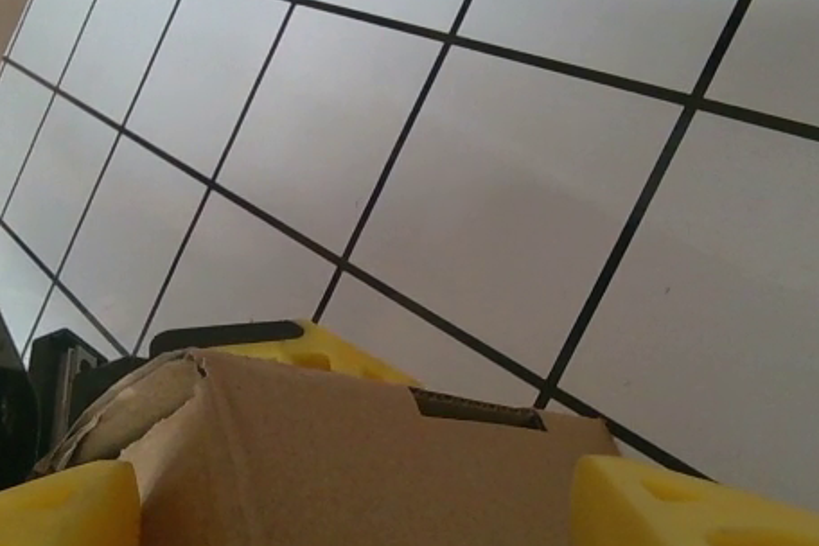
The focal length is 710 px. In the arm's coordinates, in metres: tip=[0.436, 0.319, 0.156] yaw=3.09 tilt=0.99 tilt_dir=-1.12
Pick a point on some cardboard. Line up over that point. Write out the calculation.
Cardboard: at (266, 478)
Spot straight below the gripper: (658, 495)
Offset right in the image ≈ -0.010 m
Offset up in the image ≈ 0.002 m
Image right, in the arm's axes = (cos(yaw), sin(yaw)) = (cos(3.09), sin(3.09)) = (-0.999, 0.052)
Image up, in the arm's axes = (-sin(yaw), cos(yaw)) = (-0.052, -0.999)
Move = offset right × image right + offset up × image up = -0.010 × (-0.999, 0.052) + 0.002 × (-0.052, -0.999) = (0.010, -0.003) m
Goal = tip + move = (0.436, 0.319) + (0.010, -0.003) = (0.446, 0.316) m
Distance to move = √(0.010² + (-0.003)²) = 0.010 m
Already lined up (within 0.02 m)? 0.010 < 0.02, so yes
